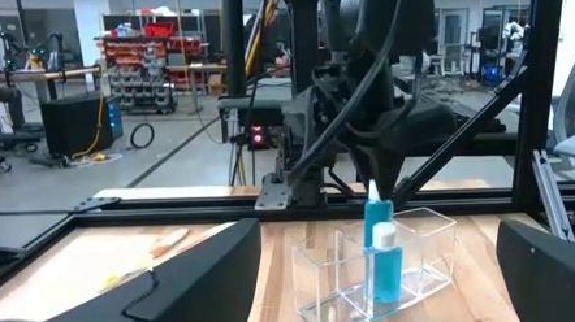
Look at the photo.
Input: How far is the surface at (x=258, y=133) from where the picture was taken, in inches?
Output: 41.1 inches
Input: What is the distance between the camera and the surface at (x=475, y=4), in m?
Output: 4.171 metres
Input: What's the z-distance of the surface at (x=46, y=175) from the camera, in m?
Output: 3.854 metres
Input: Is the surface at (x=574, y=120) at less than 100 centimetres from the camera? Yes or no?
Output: no
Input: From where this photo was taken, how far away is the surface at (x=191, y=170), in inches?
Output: 147.4 inches
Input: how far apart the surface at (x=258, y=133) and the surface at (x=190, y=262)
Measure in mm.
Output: 969 millimetres
